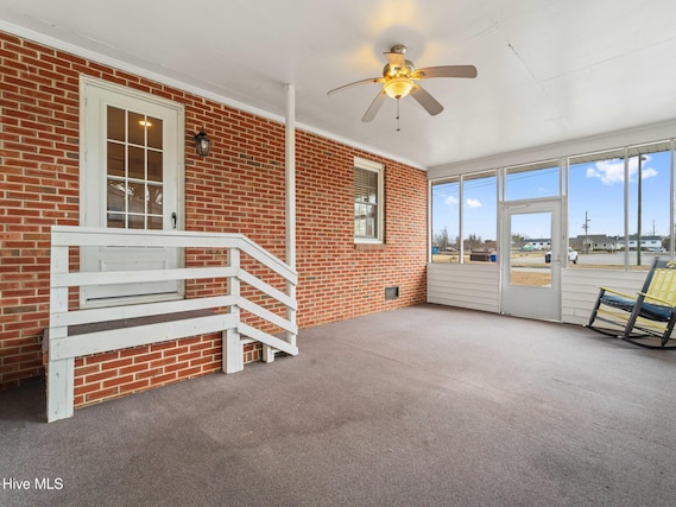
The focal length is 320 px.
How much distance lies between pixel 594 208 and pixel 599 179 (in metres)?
0.44

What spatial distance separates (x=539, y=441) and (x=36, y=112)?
4.33 m

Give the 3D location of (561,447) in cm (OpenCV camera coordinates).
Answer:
(128, 111, 186)

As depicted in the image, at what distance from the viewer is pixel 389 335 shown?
420cm

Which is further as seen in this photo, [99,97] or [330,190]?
[330,190]

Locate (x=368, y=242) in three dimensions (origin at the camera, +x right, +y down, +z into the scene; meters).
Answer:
(0.54, -0.19, 5.64)

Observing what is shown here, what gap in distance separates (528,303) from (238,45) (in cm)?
555

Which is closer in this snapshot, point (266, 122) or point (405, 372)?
point (405, 372)

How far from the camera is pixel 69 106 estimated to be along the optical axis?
2724mm

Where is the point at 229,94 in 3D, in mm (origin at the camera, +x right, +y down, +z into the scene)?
(-1217, -1789, 3610)

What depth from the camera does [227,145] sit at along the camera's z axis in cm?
373

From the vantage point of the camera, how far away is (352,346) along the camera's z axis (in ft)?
12.2

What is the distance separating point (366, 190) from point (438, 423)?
4.24 meters

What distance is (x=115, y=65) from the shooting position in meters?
2.95

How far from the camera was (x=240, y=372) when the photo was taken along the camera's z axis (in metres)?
2.93

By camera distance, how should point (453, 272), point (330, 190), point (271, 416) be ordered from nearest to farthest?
1. point (271, 416)
2. point (330, 190)
3. point (453, 272)

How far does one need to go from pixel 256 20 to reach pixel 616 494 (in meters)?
3.57

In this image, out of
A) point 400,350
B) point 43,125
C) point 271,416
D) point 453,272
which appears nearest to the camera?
point 271,416

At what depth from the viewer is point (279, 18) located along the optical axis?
239 cm

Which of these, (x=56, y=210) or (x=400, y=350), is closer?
(x=56, y=210)

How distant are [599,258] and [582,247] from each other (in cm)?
26

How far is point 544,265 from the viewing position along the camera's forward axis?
17.4 feet

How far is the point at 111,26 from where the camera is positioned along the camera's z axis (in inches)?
97.7
